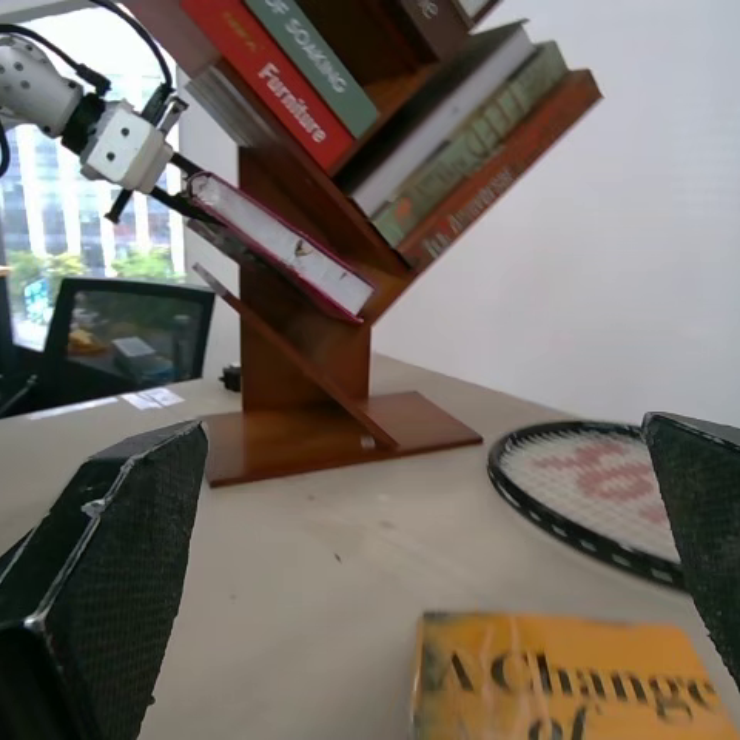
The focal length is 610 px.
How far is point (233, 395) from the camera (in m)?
0.787
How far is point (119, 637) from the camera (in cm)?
6.9
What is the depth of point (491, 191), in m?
0.558
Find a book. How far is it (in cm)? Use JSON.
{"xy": [497, 677], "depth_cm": 30.8}
